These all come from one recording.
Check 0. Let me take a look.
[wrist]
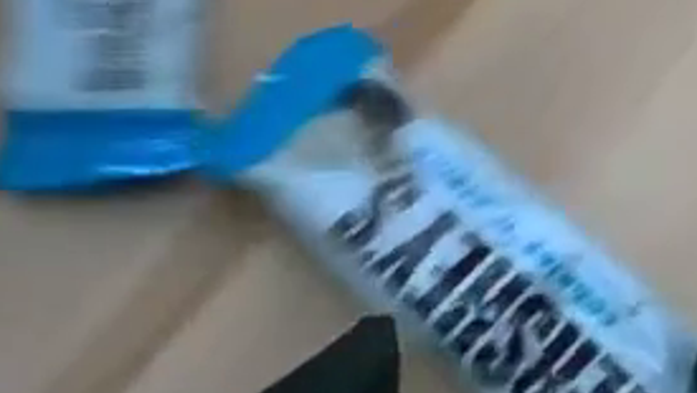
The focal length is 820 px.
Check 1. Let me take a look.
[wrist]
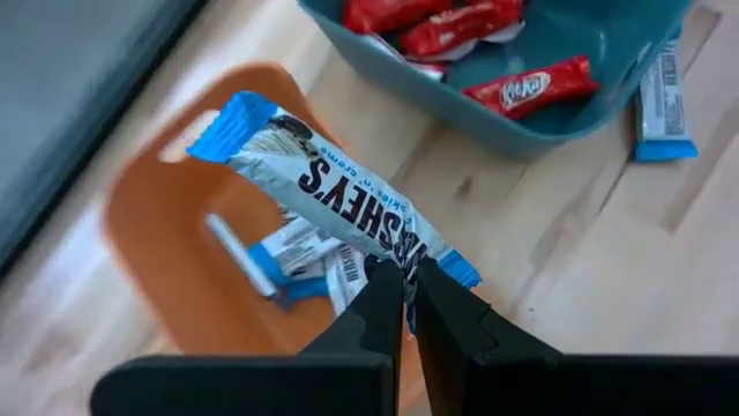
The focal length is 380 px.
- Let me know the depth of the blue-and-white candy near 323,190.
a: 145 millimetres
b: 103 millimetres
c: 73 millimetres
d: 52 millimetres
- b: 103 millimetres
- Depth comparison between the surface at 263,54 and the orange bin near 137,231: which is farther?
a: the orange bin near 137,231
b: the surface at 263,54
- b: the surface at 263,54
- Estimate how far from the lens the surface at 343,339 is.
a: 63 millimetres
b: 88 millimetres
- a: 63 millimetres
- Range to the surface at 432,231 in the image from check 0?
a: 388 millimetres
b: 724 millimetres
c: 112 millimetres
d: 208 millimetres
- c: 112 millimetres
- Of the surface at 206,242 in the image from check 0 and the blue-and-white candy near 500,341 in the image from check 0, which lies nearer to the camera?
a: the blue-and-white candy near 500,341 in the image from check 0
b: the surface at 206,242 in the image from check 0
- a: the blue-and-white candy near 500,341 in the image from check 0
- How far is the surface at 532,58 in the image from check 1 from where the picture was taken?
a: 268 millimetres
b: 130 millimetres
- a: 268 millimetres
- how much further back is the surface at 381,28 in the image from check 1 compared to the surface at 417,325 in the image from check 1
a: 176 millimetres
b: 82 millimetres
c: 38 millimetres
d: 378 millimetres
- a: 176 millimetres
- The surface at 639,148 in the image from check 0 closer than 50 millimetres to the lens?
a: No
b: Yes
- a: No
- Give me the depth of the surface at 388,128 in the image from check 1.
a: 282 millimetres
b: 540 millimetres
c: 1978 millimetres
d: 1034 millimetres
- a: 282 millimetres
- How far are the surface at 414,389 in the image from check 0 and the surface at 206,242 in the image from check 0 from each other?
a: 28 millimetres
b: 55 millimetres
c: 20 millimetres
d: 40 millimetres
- d: 40 millimetres
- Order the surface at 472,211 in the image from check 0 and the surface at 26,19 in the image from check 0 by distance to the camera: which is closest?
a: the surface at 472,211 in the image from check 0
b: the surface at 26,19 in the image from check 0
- a: the surface at 472,211 in the image from check 0
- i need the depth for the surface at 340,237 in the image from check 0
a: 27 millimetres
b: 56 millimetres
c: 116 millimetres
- c: 116 millimetres
